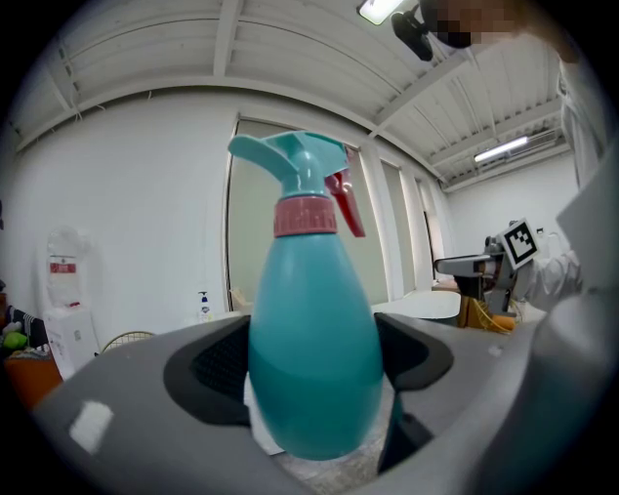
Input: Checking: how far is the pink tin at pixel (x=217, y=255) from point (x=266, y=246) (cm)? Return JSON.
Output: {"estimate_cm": null}
Input: Find a bottle and give the pixel. Return JSON.
Output: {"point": [313, 358]}
Input: In this picture, how far from the camera is point (x=232, y=308) (cm)? Return JSON.
Output: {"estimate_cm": 90.8}
